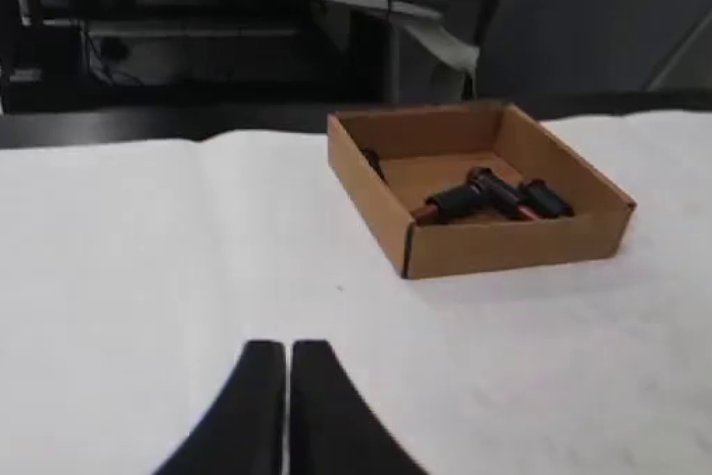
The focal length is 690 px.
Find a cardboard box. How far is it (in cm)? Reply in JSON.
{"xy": [426, 146], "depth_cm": 55.5}
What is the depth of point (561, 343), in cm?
38.1
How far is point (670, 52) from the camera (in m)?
0.90
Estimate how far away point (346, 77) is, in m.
2.36
